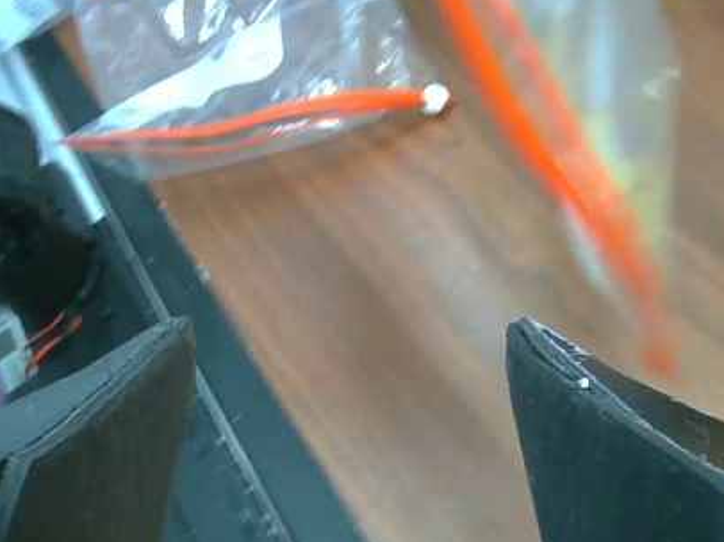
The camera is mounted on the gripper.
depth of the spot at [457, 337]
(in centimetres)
about 39.2 centimetres

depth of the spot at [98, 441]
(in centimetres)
about 9.8 centimetres

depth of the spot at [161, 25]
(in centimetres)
about 51.6 centimetres

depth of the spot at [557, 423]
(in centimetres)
about 11.7 centimetres

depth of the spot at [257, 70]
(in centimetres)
about 45.8 centimetres

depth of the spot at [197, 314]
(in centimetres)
about 43.8 centimetres

